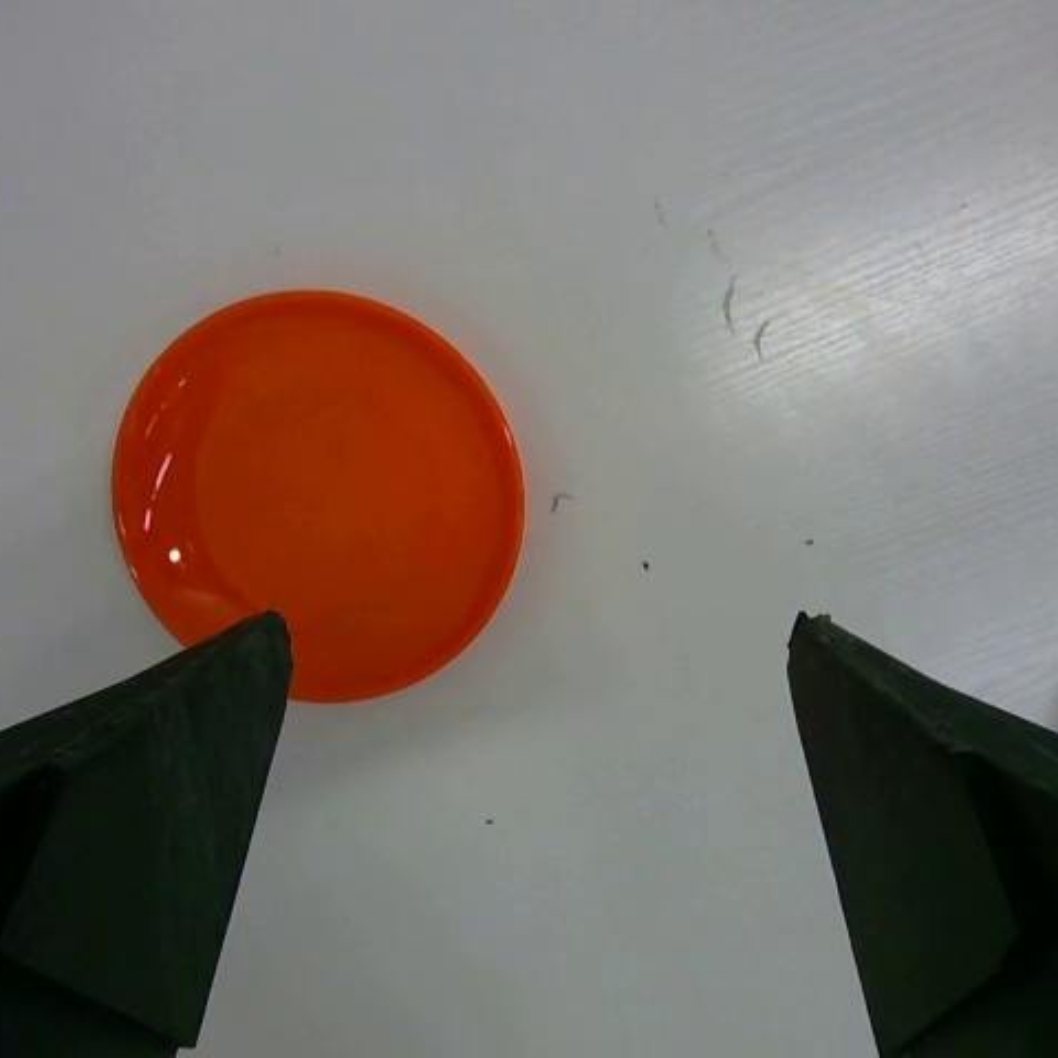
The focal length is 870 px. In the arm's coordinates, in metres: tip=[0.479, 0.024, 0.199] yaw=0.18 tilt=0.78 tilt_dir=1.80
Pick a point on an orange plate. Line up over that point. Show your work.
Orange plate: pixel (318, 472)
Where the gripper would land: (577, 534)
Offset right in the picture ≈ -0.095 m
Offset up in the picture ≈ 0.024 m
Picture right, in the arm's axes = (cos(yaw), sin(yaw)) = (cos(0.18), sin(0.18)) = (0.984, 0.179)
Picture up, in the arm's axes = (-sin(yaw), cos(yaw)) = (-0.179, 0.984)
Move = offset right × picture right + offset up × picture up = -0.095 × (0.984, 0.179) + 0.024 × (-0.179, 0.984) = (-0.098, 0.007) m
New position = tip + move = (0.479, 0.024) + (-0.098, 0.007) = (0.381, 0.031) m
Length of the move = √((-0.098)² + 0.007²) = 0.098 m
Lined up already (within 0.02 m)? 0.098 ≥ 0.02, so no
